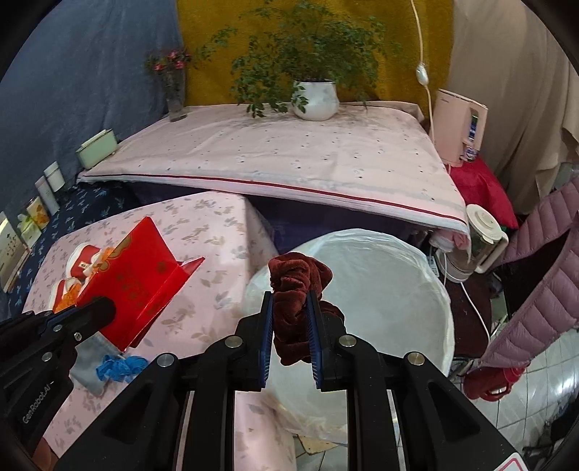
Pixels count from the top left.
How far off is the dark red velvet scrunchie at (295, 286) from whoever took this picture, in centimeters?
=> The camera is 12.3cm from the dark red velvet scrunchie at (295, 286).
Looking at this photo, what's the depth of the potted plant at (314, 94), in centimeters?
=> 58.2cm or so.
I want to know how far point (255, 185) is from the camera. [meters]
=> 0.412m.
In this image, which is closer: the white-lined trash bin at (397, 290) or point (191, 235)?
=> The white-lined trash bin at (397, 290) is nearer.
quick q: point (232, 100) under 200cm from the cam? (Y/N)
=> Y.
